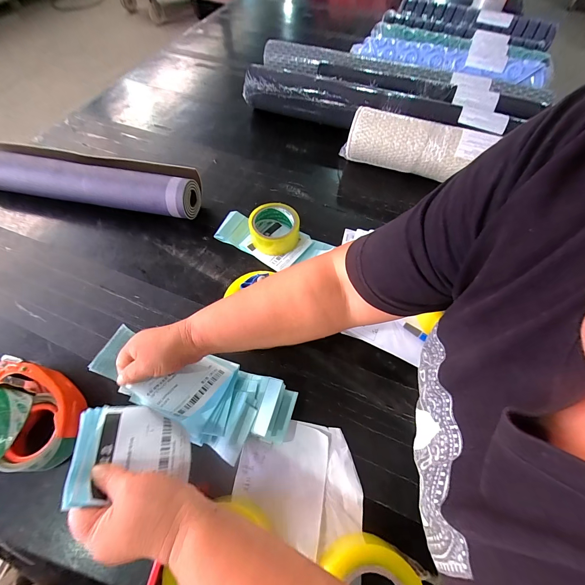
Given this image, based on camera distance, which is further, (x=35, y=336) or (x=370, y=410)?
(x=35, y=336)

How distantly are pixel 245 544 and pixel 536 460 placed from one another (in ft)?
0.778

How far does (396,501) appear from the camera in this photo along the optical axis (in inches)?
14.40

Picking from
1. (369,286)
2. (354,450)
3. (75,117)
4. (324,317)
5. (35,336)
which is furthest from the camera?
(75,117)

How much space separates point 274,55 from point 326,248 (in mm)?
695

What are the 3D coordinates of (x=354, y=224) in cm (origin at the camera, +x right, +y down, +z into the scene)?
(13.4, -14.6, 59.4)

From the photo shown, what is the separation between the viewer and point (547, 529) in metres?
0.138

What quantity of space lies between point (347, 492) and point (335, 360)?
0.176 m

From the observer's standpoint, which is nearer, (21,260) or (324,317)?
(324,317)

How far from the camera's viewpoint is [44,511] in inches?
14.31

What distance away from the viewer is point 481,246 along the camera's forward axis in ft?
0.623

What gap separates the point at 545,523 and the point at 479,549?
0.056m

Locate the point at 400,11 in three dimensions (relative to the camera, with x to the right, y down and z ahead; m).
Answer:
(0.378, -0.979, 0.966)

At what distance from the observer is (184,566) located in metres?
0.229

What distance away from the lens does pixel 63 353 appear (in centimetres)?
45.6

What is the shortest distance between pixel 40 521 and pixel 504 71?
1334mm

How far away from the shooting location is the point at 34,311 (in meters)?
0.494

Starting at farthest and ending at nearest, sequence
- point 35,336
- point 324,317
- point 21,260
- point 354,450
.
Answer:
point 21,260
point 35,336
point 354,450
point 324,317

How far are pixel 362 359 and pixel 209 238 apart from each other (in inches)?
14.89

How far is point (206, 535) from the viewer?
0.241m

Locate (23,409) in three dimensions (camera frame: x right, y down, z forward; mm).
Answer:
(-341, 148, 351)

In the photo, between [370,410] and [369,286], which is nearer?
[369,286]

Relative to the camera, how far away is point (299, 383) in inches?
16.98
